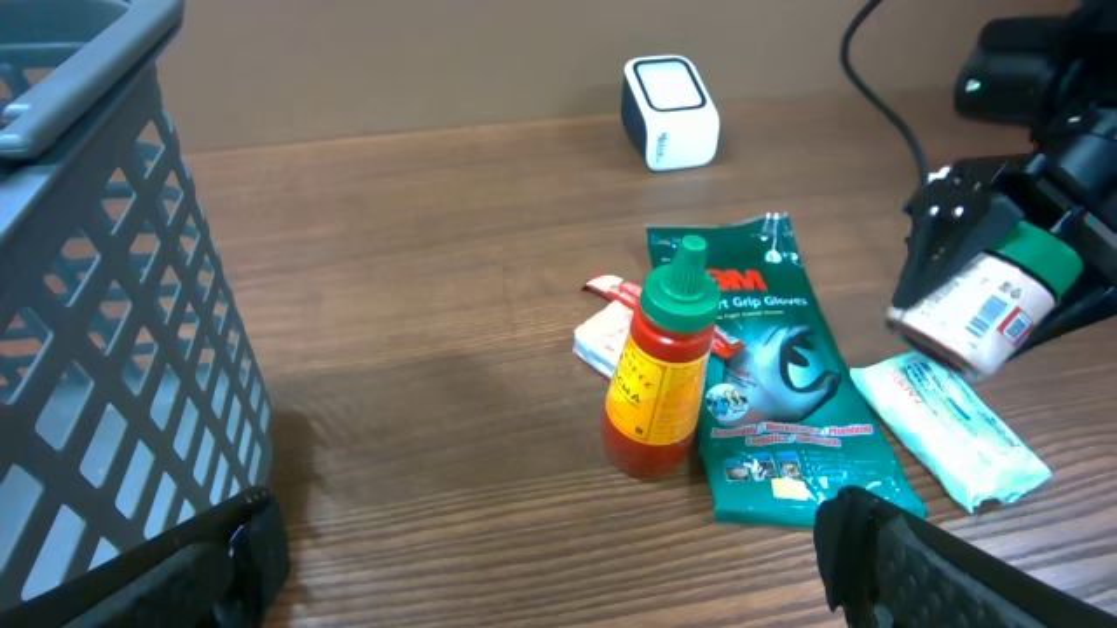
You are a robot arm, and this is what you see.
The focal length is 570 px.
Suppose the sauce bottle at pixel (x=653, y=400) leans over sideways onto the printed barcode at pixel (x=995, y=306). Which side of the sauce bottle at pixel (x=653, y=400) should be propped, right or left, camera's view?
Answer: right
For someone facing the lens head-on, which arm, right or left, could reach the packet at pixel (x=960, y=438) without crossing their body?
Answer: left
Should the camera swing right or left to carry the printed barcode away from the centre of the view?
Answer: left
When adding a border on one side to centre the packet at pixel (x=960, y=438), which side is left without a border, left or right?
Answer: left
